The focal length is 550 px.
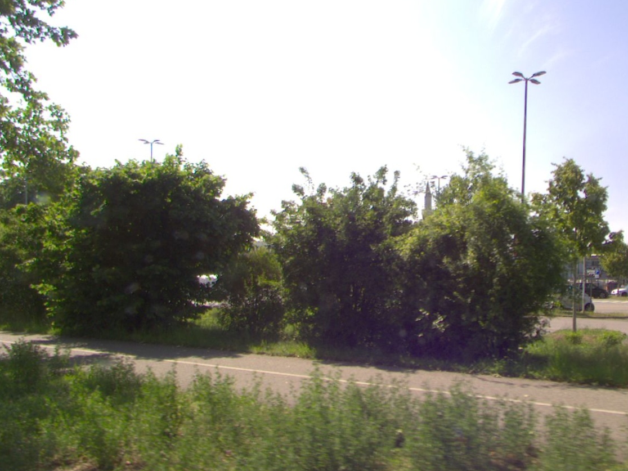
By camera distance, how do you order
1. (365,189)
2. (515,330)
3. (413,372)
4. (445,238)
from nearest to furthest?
(413,372), (515,330), (445,238), (365,189)

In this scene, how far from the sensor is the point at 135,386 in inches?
309

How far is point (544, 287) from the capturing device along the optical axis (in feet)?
32.3

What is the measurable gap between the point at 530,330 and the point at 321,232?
498cm

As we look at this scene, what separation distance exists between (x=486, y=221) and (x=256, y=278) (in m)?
7.12

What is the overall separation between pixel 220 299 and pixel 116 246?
4094mm

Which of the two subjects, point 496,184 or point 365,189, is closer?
point 496,184

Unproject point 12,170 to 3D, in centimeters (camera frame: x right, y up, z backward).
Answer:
(-812, 166, -1646)

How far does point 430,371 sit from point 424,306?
1.44 metres

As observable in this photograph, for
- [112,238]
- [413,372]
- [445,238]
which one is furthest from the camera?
[112,238]

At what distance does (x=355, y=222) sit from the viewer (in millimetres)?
13006

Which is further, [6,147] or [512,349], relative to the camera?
[6,147]

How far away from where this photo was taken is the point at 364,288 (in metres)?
12.0

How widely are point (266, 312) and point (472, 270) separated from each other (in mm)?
6035

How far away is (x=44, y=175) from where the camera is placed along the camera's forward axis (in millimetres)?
14390

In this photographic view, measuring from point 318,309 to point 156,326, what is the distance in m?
5.22

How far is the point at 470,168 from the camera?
10.7 meters

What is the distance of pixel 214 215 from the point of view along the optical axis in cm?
1622

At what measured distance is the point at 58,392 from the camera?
7.52 meters

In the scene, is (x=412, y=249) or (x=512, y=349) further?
(x=412, y=249)

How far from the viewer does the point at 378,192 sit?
496 inches

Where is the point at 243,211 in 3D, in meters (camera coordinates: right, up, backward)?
(-2.23, 0.72, -18.48)

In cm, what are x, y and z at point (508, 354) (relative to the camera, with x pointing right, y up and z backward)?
(362, -213, -982)
